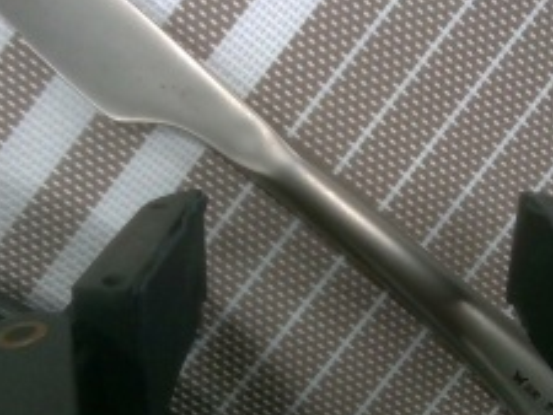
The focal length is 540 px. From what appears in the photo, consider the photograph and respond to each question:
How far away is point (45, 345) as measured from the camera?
2.50 inches

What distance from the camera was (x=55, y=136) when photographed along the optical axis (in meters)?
0.12

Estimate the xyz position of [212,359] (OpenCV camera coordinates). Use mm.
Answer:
(-14, 34, 124)

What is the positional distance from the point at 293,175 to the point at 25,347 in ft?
0.21

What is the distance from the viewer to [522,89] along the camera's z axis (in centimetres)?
11.7

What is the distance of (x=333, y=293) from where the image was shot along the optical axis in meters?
0.12

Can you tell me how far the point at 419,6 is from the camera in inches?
4.49

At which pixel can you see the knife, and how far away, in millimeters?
(156, 77), 113 millimeters

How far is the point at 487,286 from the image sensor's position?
12.4 cm

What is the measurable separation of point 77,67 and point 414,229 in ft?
0.27

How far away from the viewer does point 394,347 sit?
0.12m

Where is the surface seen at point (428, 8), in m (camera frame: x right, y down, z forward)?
(0.034, -0.044, 0.114)

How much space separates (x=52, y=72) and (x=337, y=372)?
91 millimetres

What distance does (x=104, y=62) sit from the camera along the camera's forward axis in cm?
11.3

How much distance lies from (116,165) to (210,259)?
0.03 metres
